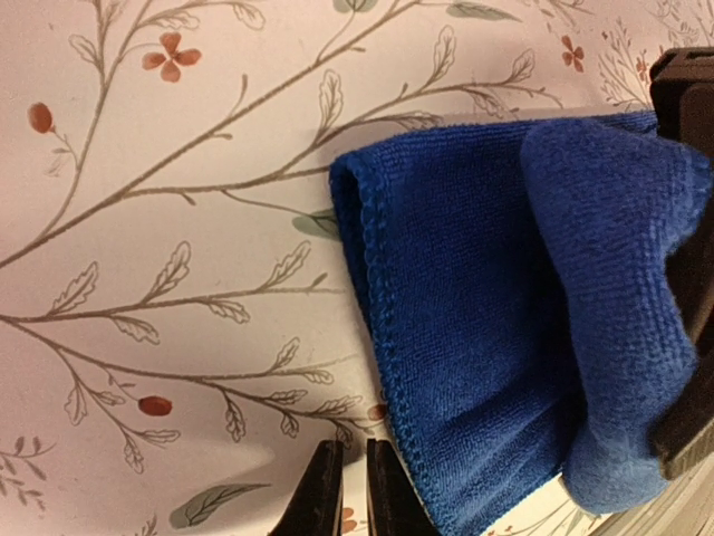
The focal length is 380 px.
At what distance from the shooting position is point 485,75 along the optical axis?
9.5 centimetres

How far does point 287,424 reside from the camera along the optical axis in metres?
0.09

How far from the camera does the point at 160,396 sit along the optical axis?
0.08 metres

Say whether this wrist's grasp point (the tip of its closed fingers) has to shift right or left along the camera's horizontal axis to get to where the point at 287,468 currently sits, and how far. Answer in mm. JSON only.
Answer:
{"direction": "left", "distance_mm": 18}

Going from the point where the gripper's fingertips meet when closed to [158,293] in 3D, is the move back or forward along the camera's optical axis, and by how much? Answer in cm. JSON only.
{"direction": "back", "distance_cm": 1.9}

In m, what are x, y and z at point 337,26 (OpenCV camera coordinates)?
(-0.004, -0.057, 0.080)

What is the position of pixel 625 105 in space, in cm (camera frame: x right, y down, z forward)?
(11.2, -6.5, 12.0)

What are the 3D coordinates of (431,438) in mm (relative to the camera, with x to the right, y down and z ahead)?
(22, 49, 98)

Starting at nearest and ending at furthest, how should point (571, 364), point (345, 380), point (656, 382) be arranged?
point (656, 382), point (345, 380), point (571, 364)

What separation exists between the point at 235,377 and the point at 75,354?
0.129ft

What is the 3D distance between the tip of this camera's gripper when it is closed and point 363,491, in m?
0.02

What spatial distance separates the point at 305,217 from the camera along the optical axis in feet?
0.28

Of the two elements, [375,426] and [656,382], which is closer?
[656,382]

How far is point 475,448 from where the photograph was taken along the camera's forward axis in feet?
0.34

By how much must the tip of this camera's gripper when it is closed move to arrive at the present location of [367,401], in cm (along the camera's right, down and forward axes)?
(0.3, -1.5, 0.2)

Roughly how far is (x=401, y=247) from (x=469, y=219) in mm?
21

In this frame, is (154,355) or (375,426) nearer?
(154,355)

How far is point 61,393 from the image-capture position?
6.9 centimetres

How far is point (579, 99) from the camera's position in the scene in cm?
11.0

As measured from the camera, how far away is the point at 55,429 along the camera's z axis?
0.225 ft

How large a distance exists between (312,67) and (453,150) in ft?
0.13

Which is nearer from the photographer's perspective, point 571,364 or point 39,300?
point 39,300

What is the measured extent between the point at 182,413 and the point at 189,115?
6.8 centimetres

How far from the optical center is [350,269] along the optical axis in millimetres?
88

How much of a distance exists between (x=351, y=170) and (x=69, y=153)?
2.46 inches

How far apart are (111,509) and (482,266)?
0.12m

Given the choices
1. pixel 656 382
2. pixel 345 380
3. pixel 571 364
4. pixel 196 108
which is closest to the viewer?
pixel 656 382
